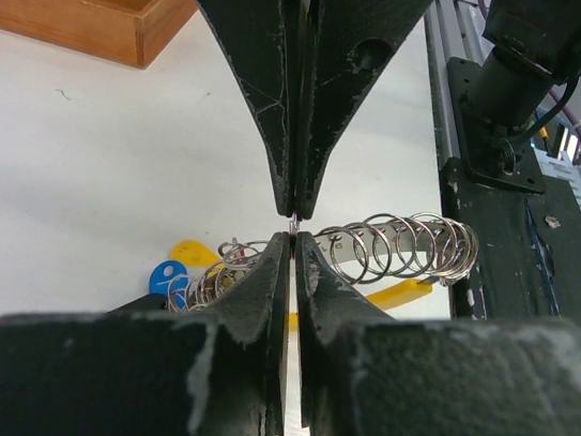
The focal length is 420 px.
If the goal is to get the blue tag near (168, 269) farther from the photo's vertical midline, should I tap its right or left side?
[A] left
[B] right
B
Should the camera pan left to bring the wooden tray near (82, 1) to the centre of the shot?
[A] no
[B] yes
B
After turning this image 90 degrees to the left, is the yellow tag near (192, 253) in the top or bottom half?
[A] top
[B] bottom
B
